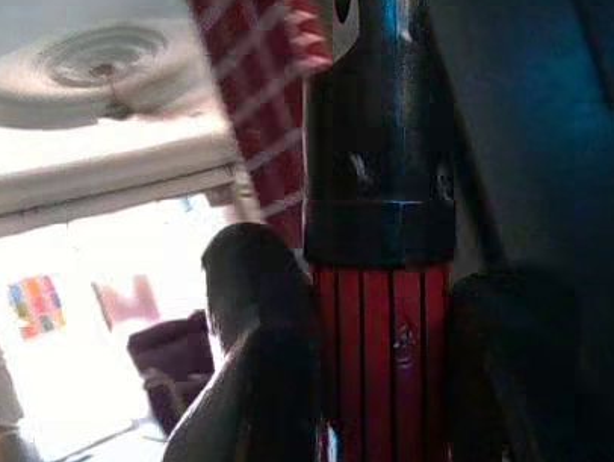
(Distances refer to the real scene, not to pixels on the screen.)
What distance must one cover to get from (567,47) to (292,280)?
50.3 centimetres

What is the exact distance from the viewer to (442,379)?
8.9 cm

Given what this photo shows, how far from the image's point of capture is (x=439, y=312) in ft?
0.288

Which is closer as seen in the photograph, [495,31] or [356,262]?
[356,262]

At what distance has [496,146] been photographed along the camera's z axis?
53.9 cm

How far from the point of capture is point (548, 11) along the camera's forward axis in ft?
1.704

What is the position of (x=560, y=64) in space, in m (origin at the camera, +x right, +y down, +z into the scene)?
(0.215, -0.141, 0.521)

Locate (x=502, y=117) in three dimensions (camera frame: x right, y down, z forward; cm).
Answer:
(17.1, -9.9, 53.7)

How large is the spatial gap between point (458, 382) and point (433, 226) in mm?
22

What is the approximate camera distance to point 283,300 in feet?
0.301

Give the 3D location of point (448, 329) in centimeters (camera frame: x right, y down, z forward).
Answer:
(2.1, 1.4, 8.9)

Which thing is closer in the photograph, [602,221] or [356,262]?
[356,262]

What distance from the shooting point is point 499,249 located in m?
0.542

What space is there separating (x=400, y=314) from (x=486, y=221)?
0.482 m

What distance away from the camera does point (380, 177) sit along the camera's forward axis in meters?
0.085

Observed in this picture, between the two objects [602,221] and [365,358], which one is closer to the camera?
[365,358]

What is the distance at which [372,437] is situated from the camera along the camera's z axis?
88 millimetres

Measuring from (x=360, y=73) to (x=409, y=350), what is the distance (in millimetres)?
39

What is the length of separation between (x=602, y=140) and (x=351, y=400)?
504 mm

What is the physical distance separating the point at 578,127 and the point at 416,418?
19.58 inches

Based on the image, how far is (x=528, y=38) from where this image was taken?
20.69 inches
